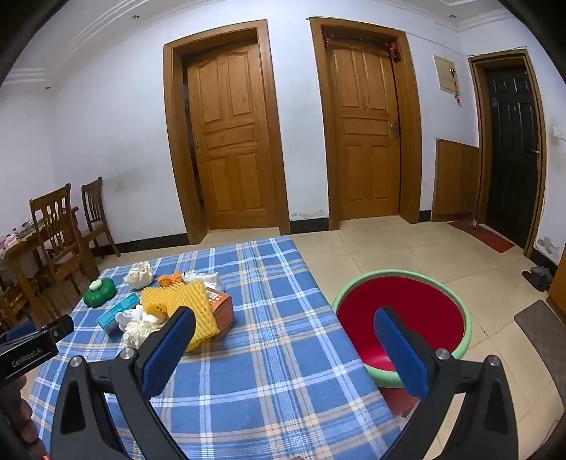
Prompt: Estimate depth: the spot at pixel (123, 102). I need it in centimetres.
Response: 131.2 centimetres

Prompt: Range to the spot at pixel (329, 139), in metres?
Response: 1.624 metres

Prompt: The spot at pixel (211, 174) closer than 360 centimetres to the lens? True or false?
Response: true

